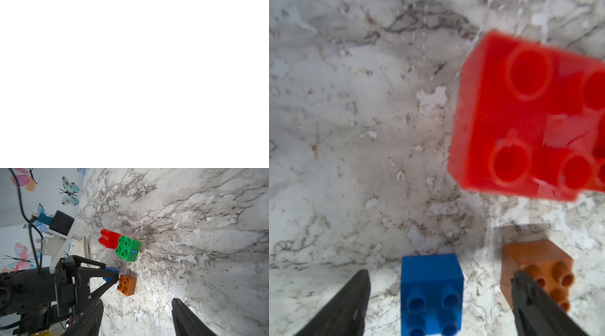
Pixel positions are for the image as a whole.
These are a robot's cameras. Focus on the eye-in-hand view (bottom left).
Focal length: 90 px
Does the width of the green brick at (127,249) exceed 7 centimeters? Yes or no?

No.

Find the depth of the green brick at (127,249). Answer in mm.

Its depth is about 139 millimeters.

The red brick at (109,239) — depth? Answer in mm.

Roughly 174 millimeters from the viewpoint.

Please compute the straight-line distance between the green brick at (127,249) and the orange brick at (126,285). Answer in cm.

Straight line: 7.5 centimeters.

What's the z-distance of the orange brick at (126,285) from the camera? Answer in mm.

Around 180 millimeters.

